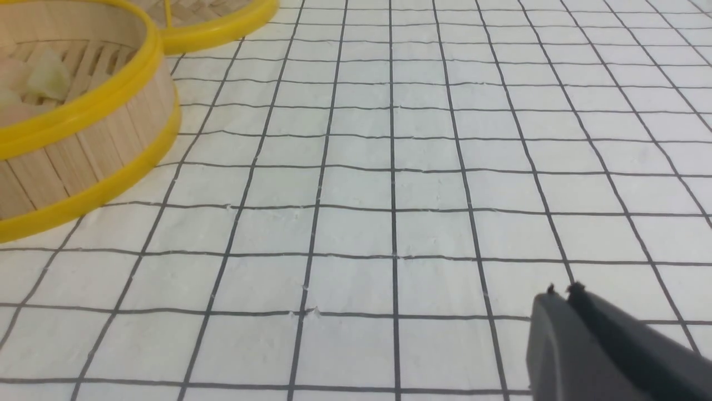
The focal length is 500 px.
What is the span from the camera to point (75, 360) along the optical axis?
9.37 inches

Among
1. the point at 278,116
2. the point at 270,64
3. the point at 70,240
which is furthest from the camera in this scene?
the point at 270,64

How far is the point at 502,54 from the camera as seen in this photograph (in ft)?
1.48

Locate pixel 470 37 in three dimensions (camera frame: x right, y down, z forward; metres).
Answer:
(0.107, -0.159, 0.477)

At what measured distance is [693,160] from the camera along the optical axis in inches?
13.24

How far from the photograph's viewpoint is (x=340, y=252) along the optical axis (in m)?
0.28

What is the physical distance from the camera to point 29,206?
0.943ft

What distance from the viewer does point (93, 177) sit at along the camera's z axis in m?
0.30

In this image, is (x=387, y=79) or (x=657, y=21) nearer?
(x=387, y=79)

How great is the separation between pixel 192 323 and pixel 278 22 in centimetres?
35.2

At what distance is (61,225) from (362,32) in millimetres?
315

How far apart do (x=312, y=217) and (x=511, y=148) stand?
5.87 inches

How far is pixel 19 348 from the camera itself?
9.55 inches

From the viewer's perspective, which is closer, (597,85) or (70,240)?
(70,240)

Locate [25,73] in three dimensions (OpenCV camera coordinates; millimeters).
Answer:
(-239, -95, 364)

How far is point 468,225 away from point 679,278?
0.366 ft

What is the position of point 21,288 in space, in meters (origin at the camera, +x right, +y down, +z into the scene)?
(-0.178, 0.043, 0.268)

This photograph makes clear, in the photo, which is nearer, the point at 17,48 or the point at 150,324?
the point at 150,324

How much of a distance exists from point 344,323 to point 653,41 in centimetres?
40.9

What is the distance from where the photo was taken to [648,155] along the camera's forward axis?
0.34 metres

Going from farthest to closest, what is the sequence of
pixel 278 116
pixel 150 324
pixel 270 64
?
pixel 270 64 → pixel 278 116 → pixel 150 324

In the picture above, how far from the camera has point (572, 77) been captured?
0.42 m

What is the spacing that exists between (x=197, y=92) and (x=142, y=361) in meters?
0.24
